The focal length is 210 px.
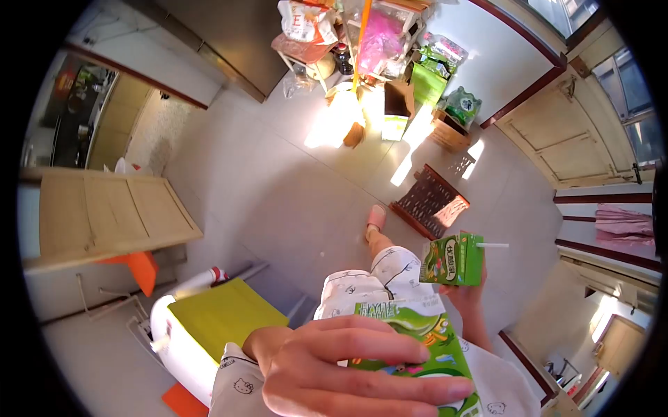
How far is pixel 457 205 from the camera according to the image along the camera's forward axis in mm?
948

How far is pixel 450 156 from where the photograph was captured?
3.917 feet

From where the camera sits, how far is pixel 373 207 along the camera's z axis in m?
1.259

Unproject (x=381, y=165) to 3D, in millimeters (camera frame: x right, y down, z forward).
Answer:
(231, -263, 1271)

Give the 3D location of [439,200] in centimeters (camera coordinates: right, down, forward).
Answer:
(47.3, -3.9, 97.6)

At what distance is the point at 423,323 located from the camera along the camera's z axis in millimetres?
114

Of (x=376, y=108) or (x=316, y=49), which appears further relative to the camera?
(x=376, y=108)

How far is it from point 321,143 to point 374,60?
2.278ft

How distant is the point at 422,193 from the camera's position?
3.199ft

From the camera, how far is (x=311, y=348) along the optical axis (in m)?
0.089

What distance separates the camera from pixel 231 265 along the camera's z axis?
1.454 metres

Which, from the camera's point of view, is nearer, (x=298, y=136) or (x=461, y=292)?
(x=461, y=292)

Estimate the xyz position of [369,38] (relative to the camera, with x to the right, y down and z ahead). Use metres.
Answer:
(0.098, -0.645, 0.616)

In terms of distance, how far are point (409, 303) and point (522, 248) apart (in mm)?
1403

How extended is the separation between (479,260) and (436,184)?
0.817 metres

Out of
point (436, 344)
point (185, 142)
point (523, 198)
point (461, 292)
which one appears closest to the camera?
point (436, 344)

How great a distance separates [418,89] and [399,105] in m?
0.202

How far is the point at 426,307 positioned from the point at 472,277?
0.135 metres

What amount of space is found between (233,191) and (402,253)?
1413 millimetres

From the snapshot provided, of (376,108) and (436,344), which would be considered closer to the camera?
(436,344)

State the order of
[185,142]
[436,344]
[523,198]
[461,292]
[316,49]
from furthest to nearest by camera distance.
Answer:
[185,142] > [523,198] > [316,49] > [461,292] > [436,344]

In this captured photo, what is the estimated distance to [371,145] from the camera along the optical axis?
1.267m

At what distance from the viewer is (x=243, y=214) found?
1487mm
